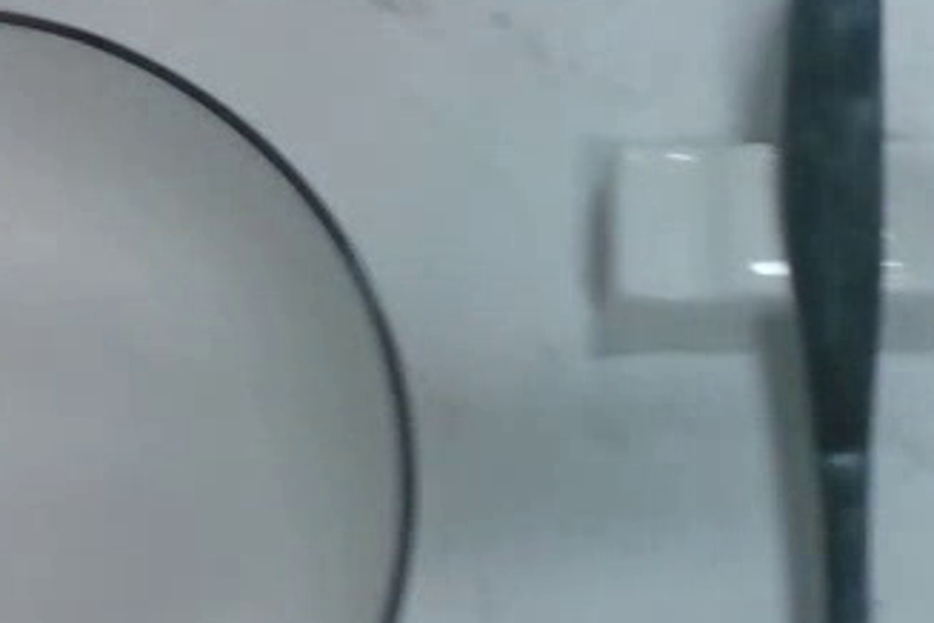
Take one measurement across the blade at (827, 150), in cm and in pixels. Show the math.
True size ≈ 1.8 cm
Opposite edges: (784, 150), (881, 150)
Size in pixels = 881 − 784 = 97 px
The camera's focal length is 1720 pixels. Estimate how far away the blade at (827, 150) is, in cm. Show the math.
Distance = focal length × true size / size in pixels = 1720 × 1.8 / 97 = 31.9 cm
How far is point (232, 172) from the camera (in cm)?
32.1
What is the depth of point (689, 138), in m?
0.336
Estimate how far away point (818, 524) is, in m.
0.323
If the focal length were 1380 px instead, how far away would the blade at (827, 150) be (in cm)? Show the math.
Distance = focal length × true size / size in pixels = 1380 × 1.8 / 97 = 25.6 cm
